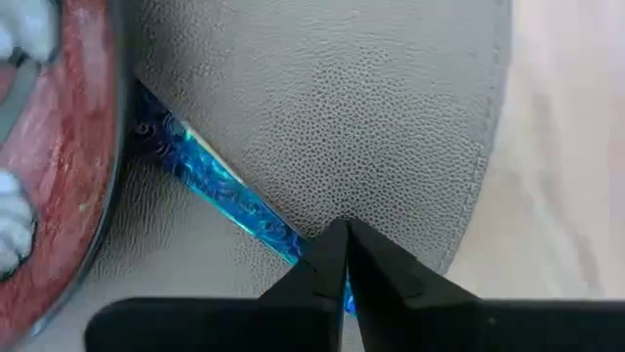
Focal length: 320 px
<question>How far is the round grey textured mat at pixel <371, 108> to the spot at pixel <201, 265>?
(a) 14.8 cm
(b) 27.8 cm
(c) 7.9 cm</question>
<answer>c</answer>
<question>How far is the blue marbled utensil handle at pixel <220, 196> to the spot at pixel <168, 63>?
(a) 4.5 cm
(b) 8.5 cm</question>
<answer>a</answer>
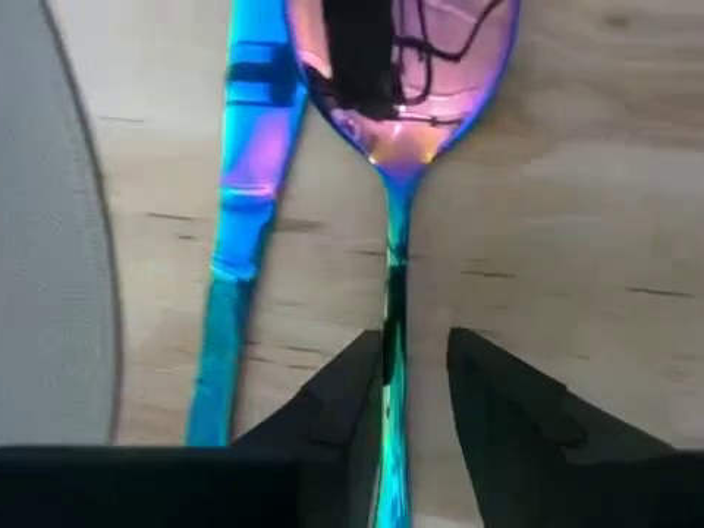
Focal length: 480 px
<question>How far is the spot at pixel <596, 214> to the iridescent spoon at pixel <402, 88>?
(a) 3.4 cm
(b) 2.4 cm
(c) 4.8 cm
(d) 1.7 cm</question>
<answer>c</answer>
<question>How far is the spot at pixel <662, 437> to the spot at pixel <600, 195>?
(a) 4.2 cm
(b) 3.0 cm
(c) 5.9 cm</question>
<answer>c</answer>
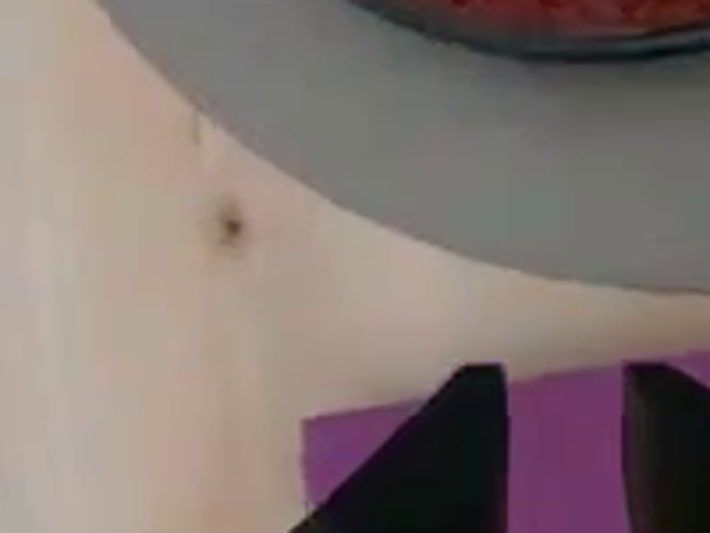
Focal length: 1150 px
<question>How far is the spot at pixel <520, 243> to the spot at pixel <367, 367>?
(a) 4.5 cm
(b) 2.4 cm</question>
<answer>a</answer>
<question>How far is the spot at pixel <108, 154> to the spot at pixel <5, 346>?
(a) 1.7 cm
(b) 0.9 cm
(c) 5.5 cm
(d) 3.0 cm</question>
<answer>c</answer>
